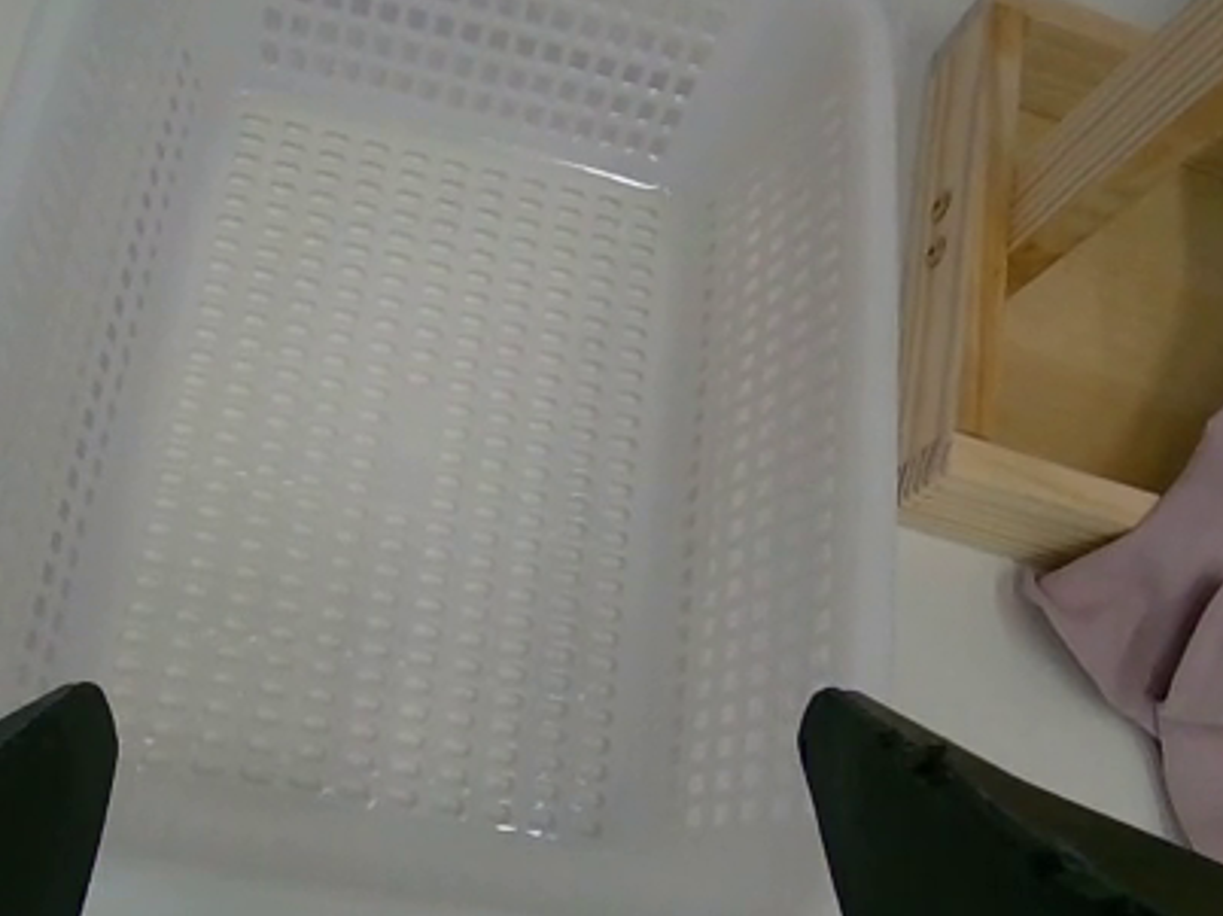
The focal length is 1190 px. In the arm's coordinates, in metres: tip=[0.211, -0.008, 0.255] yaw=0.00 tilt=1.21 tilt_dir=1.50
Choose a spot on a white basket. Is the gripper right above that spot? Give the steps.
White basket: at (400, 412)
Where the gripper would land: (325, 879)
Error right in the image ≈ 0.018 m
Error up in the image ≈ 0.164 m
Image right, in the arm's axes = (cos(yaw), sin(yaw)) = (cos(0.00), sin(0.00)) = (1.000, 0.000)
Image up, in the arm's axes = (-sin(yaw), cos(yaw)) = (0.000, 1.000)
Move = error right × image right + error up × image up = 0.018 × (1.000, 0.000) + 0.164 × (0.000, 1.000) = (0.018, 0.164) m
Goal = tip + move = (0.211, -0.008) + (0.018, 0.164) = (0.229, 0.156) m
Distance to move = √(0.018² + 0.164²) = 0.165 m
Lined up (within 0.02 m)? 0.165 ≥ 0.02, so no
